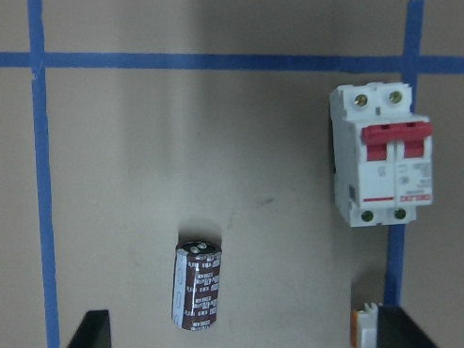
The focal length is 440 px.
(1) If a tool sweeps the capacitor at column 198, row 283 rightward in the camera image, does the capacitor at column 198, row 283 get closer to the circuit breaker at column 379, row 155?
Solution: yes
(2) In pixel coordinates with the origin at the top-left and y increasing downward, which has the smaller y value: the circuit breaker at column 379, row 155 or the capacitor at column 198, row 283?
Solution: the circuit breaker
